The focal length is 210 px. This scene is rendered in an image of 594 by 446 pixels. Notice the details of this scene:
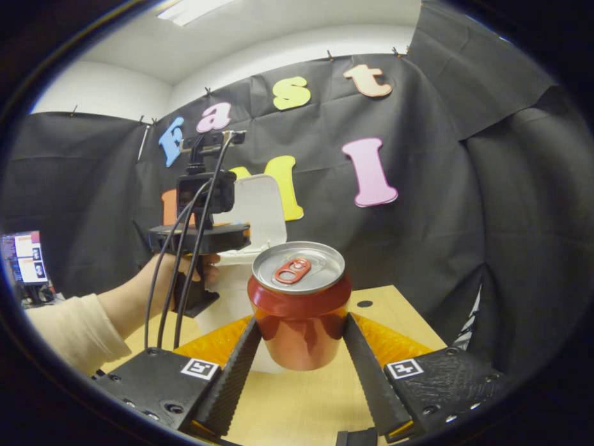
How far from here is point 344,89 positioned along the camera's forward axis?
74.7 centimetres

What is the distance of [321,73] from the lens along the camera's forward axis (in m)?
0.78

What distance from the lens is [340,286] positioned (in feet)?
0.37

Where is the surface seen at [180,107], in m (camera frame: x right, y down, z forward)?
(-0.806, -0.897, 1.004)

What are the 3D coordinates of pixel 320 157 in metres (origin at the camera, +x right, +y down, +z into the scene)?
(0.092, -0.306, 0.791)

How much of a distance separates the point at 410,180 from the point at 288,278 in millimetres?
734

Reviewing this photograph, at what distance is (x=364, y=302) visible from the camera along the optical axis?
2.058ft

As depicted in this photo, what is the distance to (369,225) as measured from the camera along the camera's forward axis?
2.374 ft

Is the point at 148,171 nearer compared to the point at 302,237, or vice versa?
the point at 302,237

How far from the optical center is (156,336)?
0.44m

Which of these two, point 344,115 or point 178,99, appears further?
point 178,99

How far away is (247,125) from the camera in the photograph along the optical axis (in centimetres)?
89.9

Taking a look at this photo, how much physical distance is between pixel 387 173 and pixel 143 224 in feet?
4.40

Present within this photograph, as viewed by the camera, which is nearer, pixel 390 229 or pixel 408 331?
pixel 408 331

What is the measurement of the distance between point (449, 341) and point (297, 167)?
3.830ft

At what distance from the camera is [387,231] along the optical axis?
0.71m

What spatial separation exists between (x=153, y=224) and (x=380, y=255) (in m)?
1.22

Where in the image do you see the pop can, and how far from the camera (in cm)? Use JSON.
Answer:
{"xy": [300, 307], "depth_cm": 10.1}
